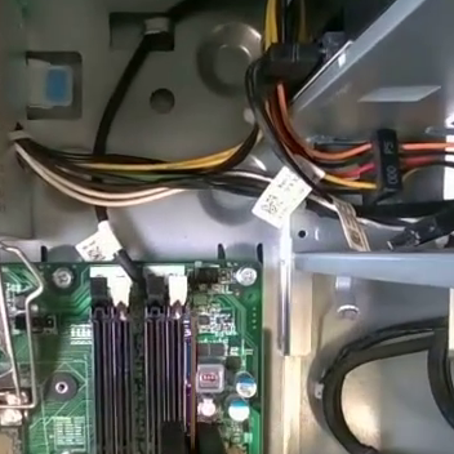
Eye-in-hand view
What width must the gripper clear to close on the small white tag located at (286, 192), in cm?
1.2 cm
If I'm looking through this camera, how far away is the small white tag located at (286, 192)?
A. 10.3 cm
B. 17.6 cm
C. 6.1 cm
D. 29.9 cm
B
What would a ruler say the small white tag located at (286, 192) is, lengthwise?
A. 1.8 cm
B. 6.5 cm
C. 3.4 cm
A
